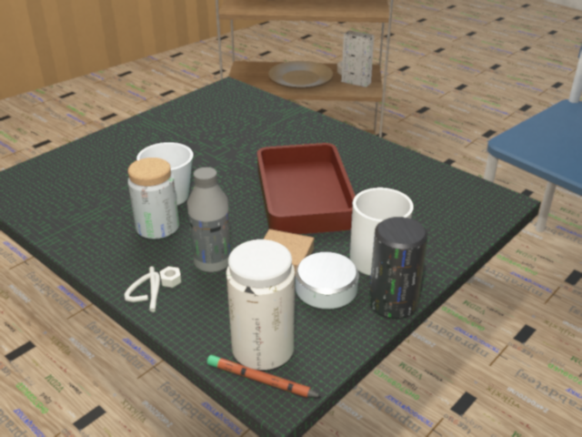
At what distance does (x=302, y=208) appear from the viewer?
108.6 cm

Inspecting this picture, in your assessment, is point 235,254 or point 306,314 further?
point 306,314

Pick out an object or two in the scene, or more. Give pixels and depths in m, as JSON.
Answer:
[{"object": "marker", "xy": [262, 377], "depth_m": 0.791}]

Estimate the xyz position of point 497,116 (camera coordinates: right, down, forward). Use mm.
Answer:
(876, -429, 2867)

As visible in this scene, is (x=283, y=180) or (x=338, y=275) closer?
(x=338, y=275)

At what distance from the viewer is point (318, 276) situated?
2.958ft

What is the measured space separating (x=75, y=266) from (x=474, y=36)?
313.2 cm

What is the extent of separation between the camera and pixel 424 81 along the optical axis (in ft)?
10.37

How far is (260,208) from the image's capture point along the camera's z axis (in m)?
1.09

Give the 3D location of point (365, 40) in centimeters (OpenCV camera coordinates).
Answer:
(25.4, -60.9, 231.8)

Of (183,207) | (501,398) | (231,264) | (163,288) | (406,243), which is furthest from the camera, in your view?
(501,398)

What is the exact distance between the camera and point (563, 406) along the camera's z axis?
1.63m

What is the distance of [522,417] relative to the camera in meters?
1.60

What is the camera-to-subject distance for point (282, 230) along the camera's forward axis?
102.7 centimetres

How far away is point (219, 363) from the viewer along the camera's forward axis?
809 mm

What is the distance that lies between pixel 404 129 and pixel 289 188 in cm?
173.2

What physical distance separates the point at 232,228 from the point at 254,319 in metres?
0.31

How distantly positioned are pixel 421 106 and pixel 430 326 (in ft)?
4.45
